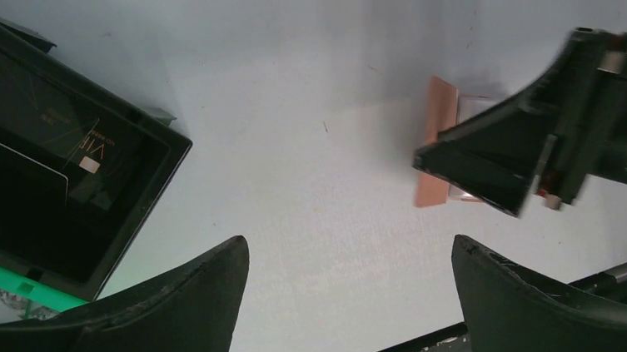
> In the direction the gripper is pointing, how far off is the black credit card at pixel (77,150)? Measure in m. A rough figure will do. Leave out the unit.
0.11
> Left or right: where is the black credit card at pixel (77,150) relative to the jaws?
left
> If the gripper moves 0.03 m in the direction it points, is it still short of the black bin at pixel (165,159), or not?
Yes.
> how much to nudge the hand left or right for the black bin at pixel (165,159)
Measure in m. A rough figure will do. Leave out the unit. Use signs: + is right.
-0.11
